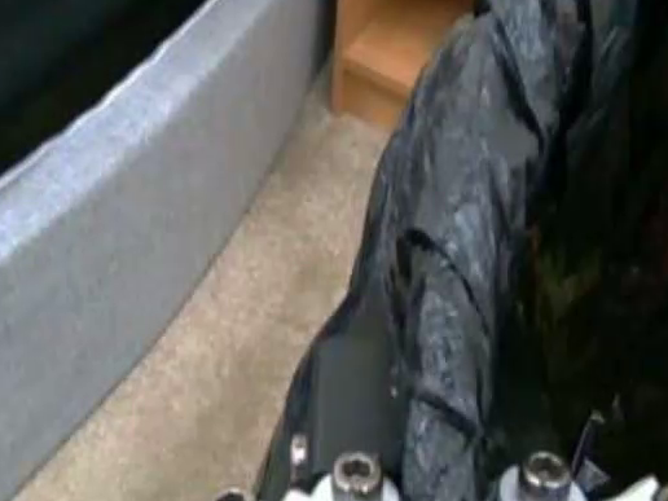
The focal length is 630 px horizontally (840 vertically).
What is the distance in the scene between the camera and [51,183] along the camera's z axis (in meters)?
0.472

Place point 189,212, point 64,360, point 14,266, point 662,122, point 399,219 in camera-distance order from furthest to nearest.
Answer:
point 189,212
point 64,360
point 14,266
point 662,122
point 399,219

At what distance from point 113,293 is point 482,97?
0.458m

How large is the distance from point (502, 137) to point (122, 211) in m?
0.435

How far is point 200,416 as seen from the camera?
0.576 m

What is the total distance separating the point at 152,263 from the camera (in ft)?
1.883

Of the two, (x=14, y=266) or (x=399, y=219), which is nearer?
(x=399, y=219)

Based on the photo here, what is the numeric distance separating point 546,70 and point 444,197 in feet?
0.132

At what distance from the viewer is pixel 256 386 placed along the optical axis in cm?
60.0

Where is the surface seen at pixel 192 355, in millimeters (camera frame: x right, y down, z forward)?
(-136, 77, 613)

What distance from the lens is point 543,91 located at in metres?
0.143

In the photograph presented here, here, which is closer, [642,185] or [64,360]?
[642,185]

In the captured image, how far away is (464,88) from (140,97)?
44.6 centimetres

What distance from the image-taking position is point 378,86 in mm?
806

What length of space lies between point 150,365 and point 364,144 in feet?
1.161

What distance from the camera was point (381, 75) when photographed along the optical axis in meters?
0.798

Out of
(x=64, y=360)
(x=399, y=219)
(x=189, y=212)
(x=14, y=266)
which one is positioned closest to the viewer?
(x=399, y=219)

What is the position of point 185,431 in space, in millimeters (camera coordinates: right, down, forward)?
(-133, 123, 566)

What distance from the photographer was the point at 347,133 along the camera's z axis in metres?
0.826

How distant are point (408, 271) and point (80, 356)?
1.544ft

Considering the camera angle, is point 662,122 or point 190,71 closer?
point 662,122

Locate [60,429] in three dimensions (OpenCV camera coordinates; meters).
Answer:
(-0.233, 0.115, 0.536)

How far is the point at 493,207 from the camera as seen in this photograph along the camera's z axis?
0.126 meters
